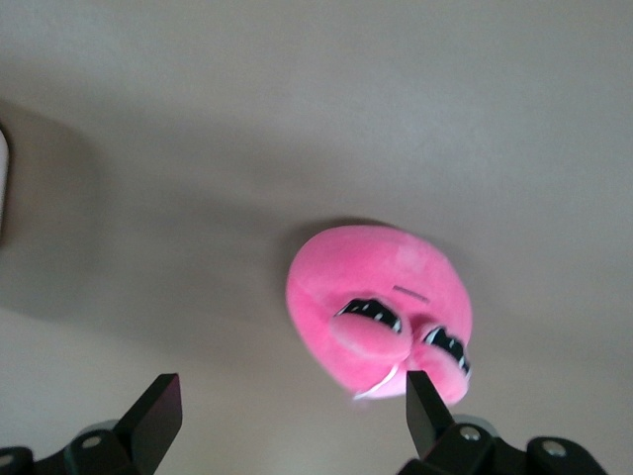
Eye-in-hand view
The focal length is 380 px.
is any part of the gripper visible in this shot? Yes, two black gripper fingers show at the bottom edge.
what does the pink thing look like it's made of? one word Plush
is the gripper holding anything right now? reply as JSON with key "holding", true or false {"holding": false}
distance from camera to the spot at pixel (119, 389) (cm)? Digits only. 51.2
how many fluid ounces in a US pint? 16 fluid ounces
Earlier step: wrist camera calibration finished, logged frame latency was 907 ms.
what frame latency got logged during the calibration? 907 ms
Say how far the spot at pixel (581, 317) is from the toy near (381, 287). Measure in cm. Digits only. 28.3
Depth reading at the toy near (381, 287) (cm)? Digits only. 32.3
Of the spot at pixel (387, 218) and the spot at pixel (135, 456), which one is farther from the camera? spot at pixel (387, 218)
